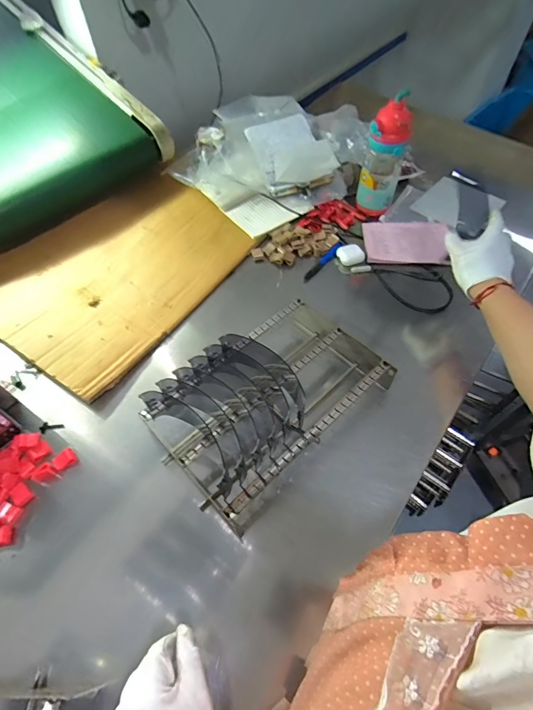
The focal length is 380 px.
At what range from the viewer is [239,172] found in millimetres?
830

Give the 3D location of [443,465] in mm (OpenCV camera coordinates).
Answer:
(553, 345, 1162)

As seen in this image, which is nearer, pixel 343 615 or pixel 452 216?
pixel 343 615

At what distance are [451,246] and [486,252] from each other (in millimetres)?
52

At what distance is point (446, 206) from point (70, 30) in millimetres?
930

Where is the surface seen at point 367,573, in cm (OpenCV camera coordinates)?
(8.6, 18.4, 31.3)

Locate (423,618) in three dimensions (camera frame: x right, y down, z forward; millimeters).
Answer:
(98, 165, 231)

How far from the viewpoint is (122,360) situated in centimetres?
61.1

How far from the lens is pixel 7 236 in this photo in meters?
0.698

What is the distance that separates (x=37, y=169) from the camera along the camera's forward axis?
719mm

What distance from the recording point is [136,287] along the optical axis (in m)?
0.704

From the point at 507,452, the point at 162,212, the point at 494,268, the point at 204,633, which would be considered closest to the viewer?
the point at 204,633

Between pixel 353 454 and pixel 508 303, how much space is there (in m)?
0.300

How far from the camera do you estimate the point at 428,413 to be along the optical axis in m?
0.564

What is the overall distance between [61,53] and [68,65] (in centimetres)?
5.2

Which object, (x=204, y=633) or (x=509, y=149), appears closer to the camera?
(x=204, y=633)

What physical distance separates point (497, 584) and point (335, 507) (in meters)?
0.284

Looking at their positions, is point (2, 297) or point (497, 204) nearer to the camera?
point (2, 297)

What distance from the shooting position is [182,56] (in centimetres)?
97.3

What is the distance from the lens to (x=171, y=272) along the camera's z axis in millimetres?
737

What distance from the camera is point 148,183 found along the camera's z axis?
2.649 ft

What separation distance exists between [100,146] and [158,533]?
1.046 m

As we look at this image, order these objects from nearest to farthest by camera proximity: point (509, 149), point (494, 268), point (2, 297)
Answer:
point (494, 268), point (2, 297), point (509, 149)
